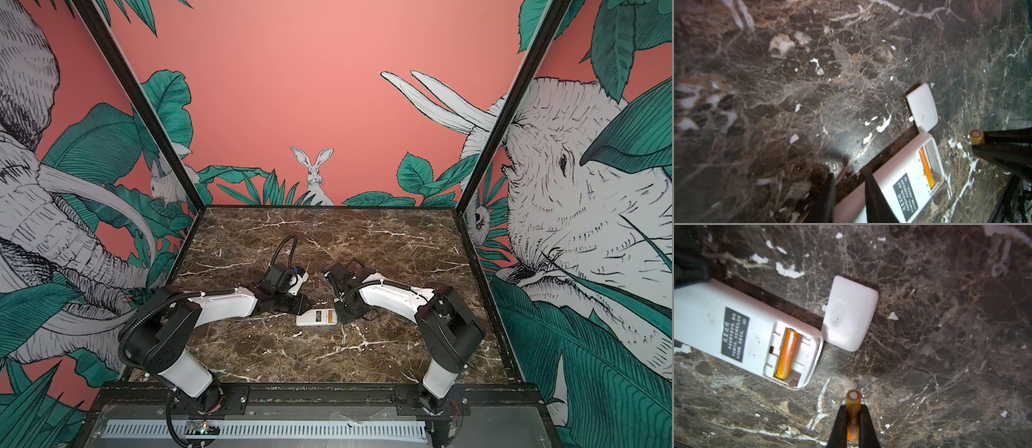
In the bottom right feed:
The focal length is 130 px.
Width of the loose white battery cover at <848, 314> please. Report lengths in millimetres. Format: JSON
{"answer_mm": 36}

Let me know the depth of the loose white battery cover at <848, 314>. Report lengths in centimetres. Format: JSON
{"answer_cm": 9.6}

